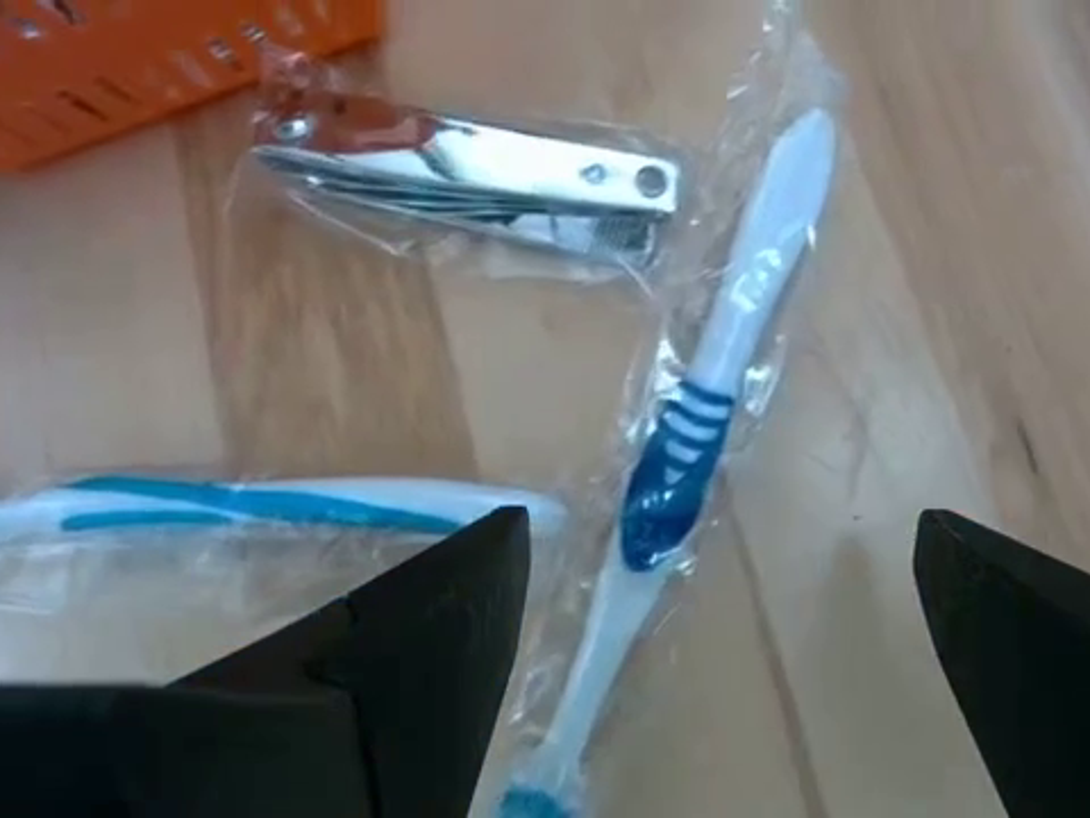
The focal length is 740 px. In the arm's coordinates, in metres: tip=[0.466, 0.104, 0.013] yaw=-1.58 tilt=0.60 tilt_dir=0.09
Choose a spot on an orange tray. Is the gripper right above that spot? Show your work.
Orange tray: pixel (55, 71)
Going straight down, the gripper lands at: (721, 543)
Gap right in the picture: about -0.115 m
Gap up in the picture: about 0.078 m
Picture right, in the arm's axes = (cos(yaw), sin(yaw)) = (cos(-1.58), sin(-1.58)) = (-0.009, -1.000)
Picture up, in the arm's axes = (-sin(yaw), cos(yaw)) = (1.000, -0.009)
Move = gap right * picture right + gap up * picture up = -0.115 * (-0.009, -1.000) + 0.078 * (1.000, -0.009) = (0.079, 0.114) m
New position = tip + move = (0.466, 0.104) + (0.079, 0.114) = (0.545, 0.218) m
Distance to move = sqrt(0.079^2 + 0.114^2) = 0.139 m
Lined up (within 0.02 m)? 0.139 >= 0.02, so no
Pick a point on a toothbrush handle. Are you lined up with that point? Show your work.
Toothbrush handle: pixel (625, 594)
Going straight down, the gripper lands at: (721, 543)
Gap right in the picture: about -0.016 m
Gap up in the picture: about -0.008 m
Picture right, in the arm's axes = (cos(yaw), sin(yaw)) = (cos(-1.58), sin(-1.58)) = (-0.009, -1.000)
Picture up, in the arm's axes = (-sin(yaw), cos(yaw)) = (1.000, -0.009)
Move = gap right * picture right + gap up * picture up = -0.016 * (-0.009, -1.000) + (-0.008) * (1.000, -0.009) = (-0.008, 0.016) m
New position = tip + move = (0.466, 0.104) + (-0.008, 0.016) = (0.458, 0.120) m
Distance to move = sqrt((-0.008)^2 + 0.016^2) = 0.018 m
Lined up (within 0.02 m)? 0.018 < 0.02, so yes
